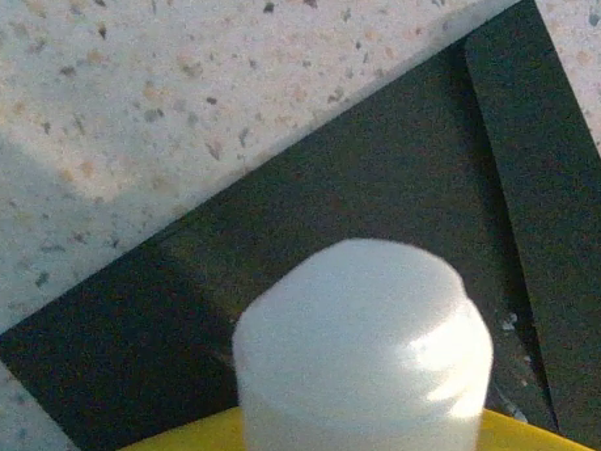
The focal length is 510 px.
The estimated depth of the envelope @ <360, 199> from the camera is 100 mm.
Checking the point at <304, 430> against the narrow strip @ <570, 226>, the one with less depth is the point at <304, 430>.
The point at <427, 178> is at a depth of 105 mm.
The photo places the point at <195, 251> at a depth of 90 mm.
The point at <178, 32> sits 90 mm from the camera.
From the lens, the point at <533, 189> is about 113 mm away.
